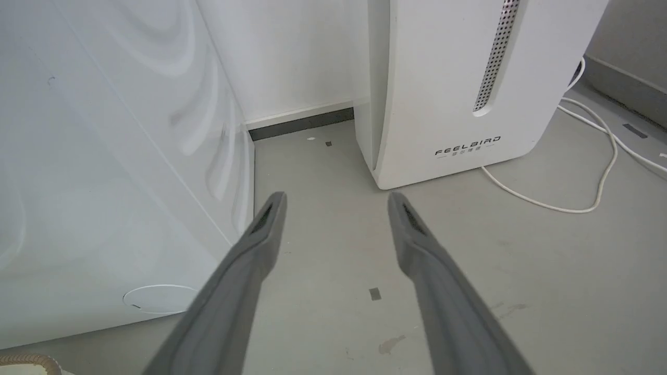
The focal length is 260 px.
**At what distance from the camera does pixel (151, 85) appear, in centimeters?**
28.6 centimeters.

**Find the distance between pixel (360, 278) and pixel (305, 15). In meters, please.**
0.608 meters.

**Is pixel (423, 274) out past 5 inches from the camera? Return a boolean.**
False

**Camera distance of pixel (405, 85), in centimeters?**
39.5 centimeters.

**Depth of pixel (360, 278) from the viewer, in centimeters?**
47.5 centimeters.

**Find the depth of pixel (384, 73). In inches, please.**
16.5 inches.

